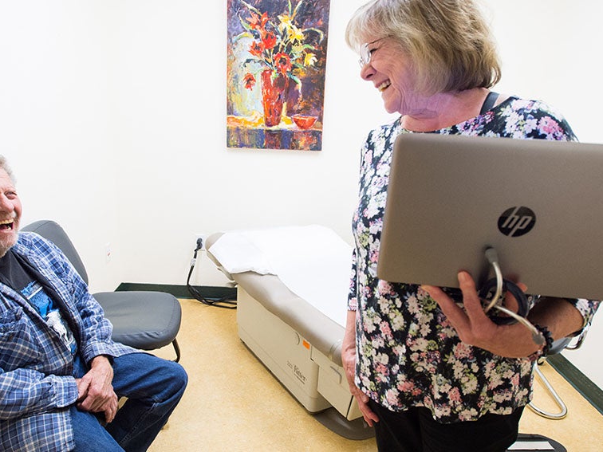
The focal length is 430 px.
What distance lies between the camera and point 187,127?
2.55 metres

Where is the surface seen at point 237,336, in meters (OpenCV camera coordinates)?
(-0.38, 0.64, 2.48)

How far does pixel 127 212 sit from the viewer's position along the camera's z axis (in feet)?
8.69

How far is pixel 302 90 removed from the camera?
8.26ft

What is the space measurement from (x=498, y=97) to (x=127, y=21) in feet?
7.45

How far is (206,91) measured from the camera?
250cm

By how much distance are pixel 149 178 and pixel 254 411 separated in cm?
151

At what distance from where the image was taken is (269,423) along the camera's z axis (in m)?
1.83

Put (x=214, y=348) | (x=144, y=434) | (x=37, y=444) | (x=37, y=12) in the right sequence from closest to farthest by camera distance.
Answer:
(x=37, y=444) → (x=144, y=434) → (x=37, y=12) → (x=214, y=348)

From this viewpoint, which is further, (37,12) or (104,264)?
(104,264)

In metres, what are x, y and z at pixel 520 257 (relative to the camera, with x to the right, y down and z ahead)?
(0.31, 0.04, 0.65)

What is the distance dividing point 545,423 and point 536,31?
6.57 feet

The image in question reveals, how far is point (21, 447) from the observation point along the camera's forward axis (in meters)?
1.03

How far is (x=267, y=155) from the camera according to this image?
263 cm

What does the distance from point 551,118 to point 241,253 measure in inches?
66.6

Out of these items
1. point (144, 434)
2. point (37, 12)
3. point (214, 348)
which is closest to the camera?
point (144, 434)

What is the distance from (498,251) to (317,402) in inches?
57.1

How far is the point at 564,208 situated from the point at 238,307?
76.8 inches

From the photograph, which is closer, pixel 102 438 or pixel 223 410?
pixel 102 438

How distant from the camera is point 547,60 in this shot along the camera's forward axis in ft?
8.12

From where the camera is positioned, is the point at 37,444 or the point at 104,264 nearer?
the point at 37,444

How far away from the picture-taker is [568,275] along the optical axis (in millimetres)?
669

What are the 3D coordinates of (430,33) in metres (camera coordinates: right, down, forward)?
(0.22, -0.34, 0.78)
